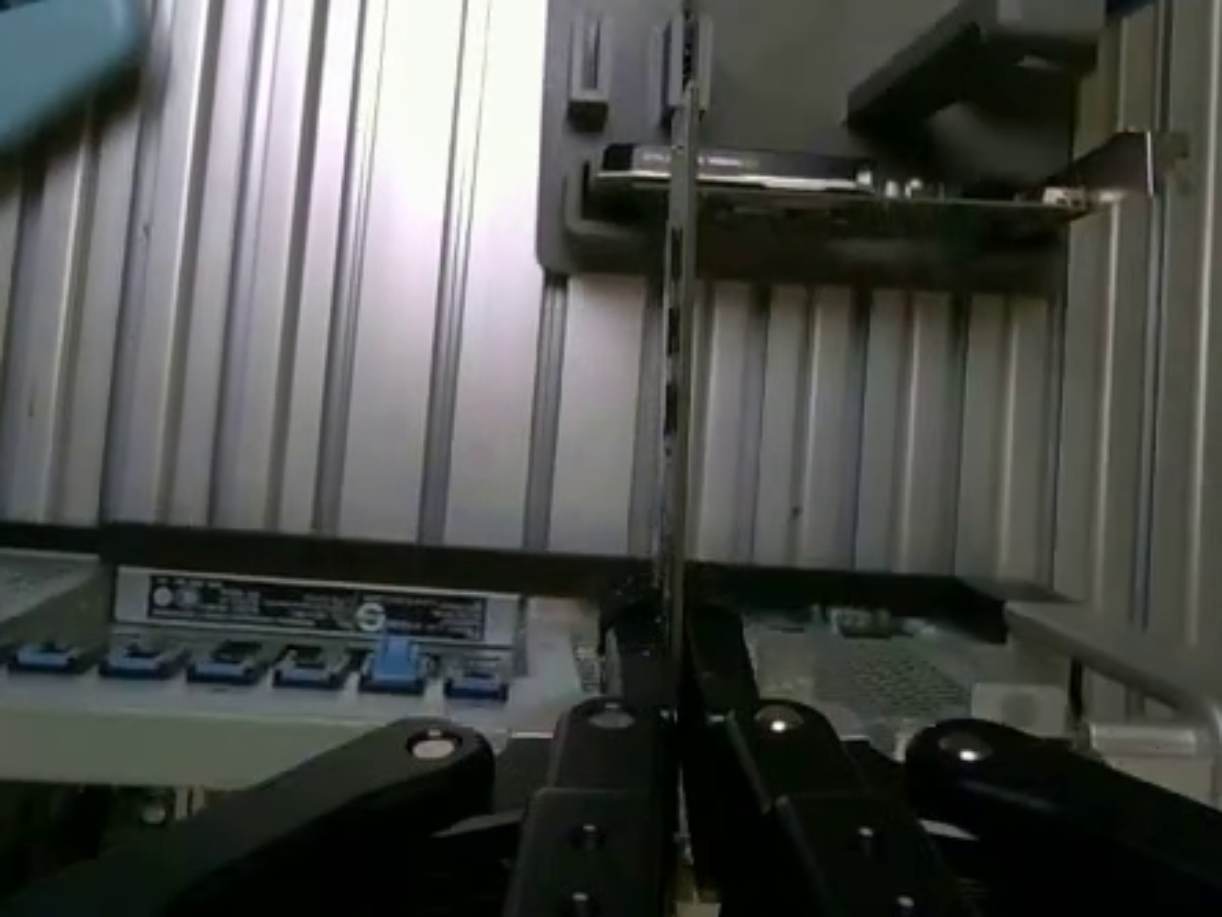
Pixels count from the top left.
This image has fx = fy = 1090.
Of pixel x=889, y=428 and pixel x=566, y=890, pixel x=889, y=428 is lower.
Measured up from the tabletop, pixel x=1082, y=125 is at 0.0cm.
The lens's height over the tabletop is 40.9cm.
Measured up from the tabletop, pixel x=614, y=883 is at 32.7cm.
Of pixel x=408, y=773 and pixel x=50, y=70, pixel x=50, y=70 is lower.
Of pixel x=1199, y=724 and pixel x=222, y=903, pixel x=1199, y=724 is lower.
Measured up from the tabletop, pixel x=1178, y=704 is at 15.2cm.
